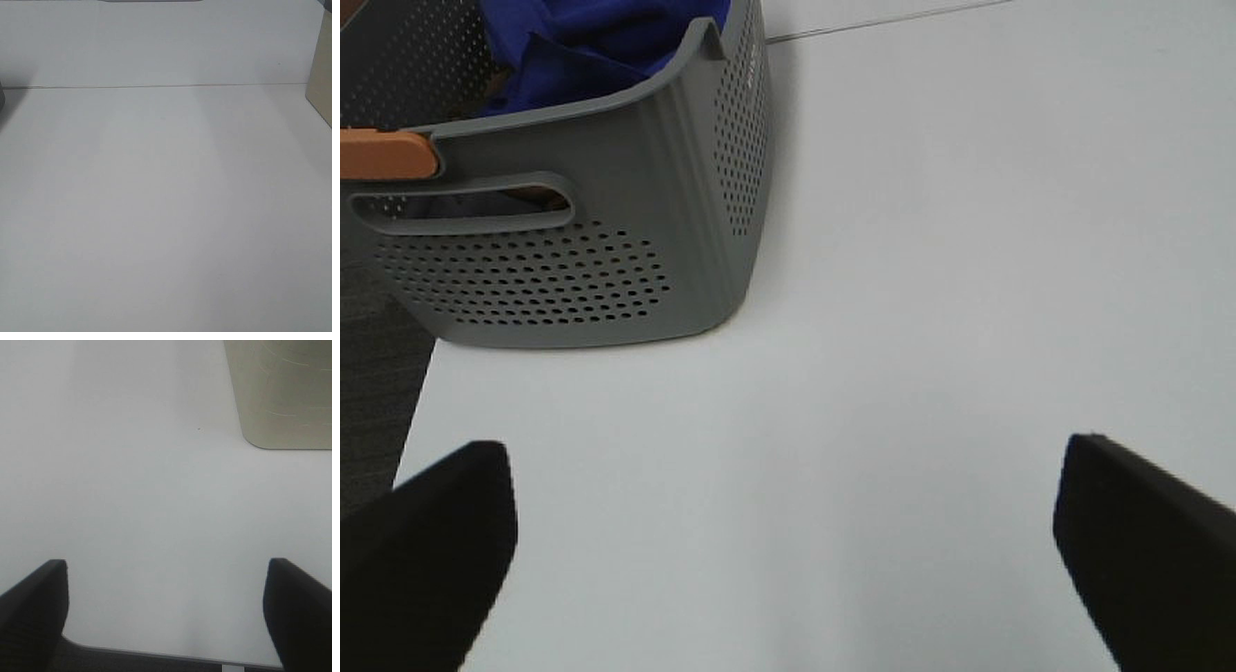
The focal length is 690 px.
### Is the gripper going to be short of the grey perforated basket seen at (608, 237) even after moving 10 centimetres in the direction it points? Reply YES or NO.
YES

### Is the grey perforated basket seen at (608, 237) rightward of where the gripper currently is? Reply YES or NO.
NO

